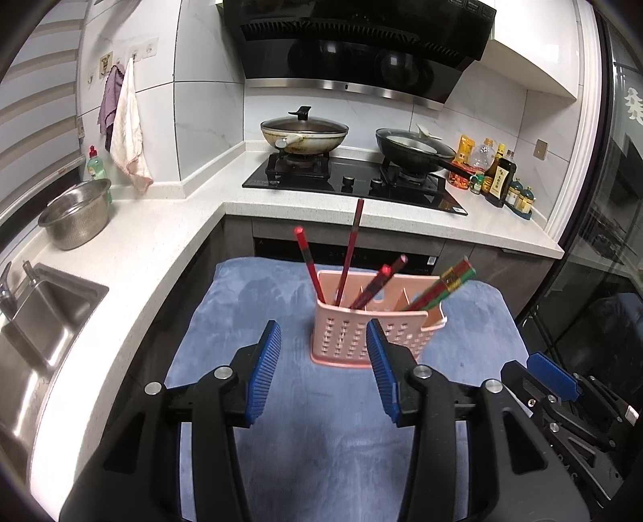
| depth reading for pixel (182, 329) | 49cm |
| less depth (pixel (259, 56) vs pixel (272, 102)) | pixel (259, 56) |
| camera-to-blue mat located at (249, 305) distance | 44cm |
| deeper of pixel (144, 295) and pixel (215, 287) | pixel (215, 287) |
| more distant of pixel (369, 447) / pixel (150, 359) | pixel (150, 359) |
| estimated 3D distance, pixel (369, 447) to the blue mat located at (249, 305) | 32cm |
| direct distance pixel (144, 295)–pixel (272, 102) | 100cm |
| pixel (182, 329) distance from pixel (215, 287) | 15cm |
